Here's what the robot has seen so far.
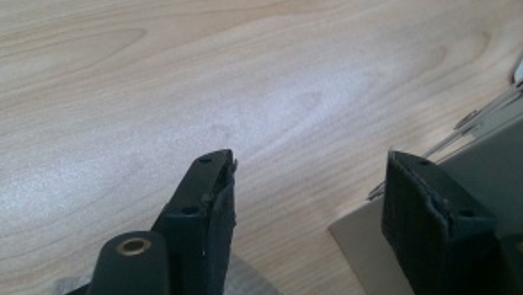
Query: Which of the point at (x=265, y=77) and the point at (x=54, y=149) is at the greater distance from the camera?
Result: The point at (x=265, y=77).
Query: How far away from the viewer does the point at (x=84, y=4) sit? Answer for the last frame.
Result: Around 19.2 cm.
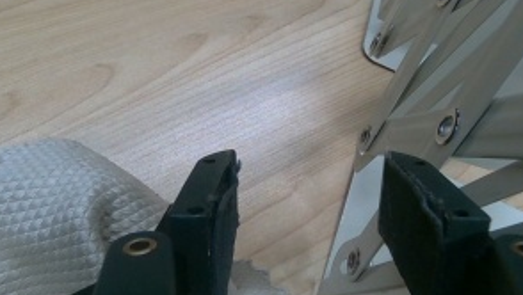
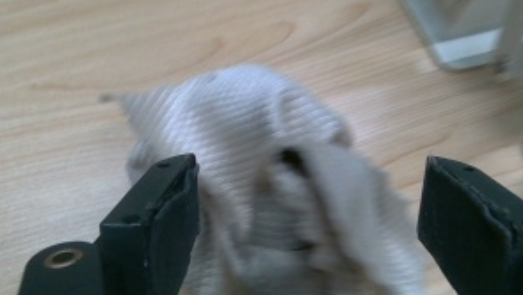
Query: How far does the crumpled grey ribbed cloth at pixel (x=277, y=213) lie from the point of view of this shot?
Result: Around 12.7 cm.
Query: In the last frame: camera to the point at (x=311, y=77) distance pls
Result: Around 20.8 cm.
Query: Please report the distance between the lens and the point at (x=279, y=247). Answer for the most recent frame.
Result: Around 13.6 cm.
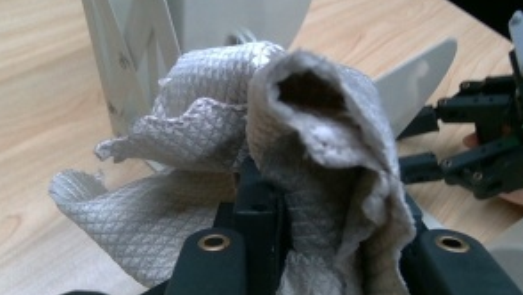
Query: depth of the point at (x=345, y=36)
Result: Around 39.9 cm.
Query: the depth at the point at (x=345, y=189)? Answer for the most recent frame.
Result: Around 8.0 cm.
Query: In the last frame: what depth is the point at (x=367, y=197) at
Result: Around 7.4 cm.
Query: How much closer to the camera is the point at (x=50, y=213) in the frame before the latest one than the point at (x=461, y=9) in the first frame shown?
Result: 6.1 cm.
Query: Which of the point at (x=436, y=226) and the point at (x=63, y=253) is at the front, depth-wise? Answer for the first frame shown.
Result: The point at (x=436, y=226).
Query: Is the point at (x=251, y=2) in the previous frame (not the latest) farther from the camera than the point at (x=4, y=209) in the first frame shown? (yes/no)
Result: Yes.
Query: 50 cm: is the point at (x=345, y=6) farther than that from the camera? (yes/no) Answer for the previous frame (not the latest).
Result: No.
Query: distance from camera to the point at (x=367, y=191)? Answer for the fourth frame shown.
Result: Around 7.5 cm.
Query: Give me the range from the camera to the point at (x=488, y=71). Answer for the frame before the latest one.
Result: Around 21.7 cm.
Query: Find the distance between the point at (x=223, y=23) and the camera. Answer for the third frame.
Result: Around 22.1 cm.
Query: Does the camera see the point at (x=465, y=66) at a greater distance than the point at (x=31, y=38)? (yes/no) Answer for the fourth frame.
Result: Yes.
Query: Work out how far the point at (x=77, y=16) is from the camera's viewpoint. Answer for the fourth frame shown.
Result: Around 34.6 cm.
